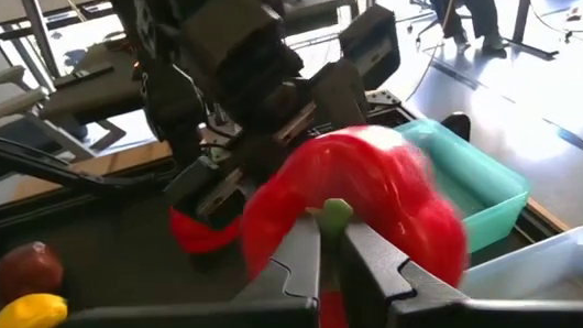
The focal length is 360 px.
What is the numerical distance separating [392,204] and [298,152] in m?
0.037

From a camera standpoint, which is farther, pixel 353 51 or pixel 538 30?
pixel 538 30

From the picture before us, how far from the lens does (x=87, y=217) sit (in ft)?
1.892

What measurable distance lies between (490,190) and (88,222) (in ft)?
1.884

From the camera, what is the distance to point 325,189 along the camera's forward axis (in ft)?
0.380

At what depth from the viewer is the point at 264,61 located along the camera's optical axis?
21.8 centimetres

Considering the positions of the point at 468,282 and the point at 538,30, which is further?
the point at 538,30

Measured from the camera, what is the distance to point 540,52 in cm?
272.5

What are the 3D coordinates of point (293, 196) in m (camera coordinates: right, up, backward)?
(0.001, -0.011, -0.119)

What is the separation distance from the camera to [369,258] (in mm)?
75

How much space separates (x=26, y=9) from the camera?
136.4cm

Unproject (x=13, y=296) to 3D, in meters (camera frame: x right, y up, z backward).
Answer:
(-0.319, -0.152, -0.414)

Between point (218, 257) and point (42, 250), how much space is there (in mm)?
213

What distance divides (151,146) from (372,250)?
669mm

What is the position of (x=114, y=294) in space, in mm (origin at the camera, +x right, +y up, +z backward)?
(-214, -158, -434)

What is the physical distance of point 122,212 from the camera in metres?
0.569

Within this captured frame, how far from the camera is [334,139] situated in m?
0.120

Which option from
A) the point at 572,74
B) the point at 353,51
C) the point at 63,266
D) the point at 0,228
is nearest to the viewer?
the point at 353,51

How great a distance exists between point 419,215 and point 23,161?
23.37 inches

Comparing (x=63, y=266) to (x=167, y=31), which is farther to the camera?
(x=63, y=266)

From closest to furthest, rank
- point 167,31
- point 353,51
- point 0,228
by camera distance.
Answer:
point 353,51, point 167,31, point 0,228

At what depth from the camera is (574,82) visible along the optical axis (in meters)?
2.311
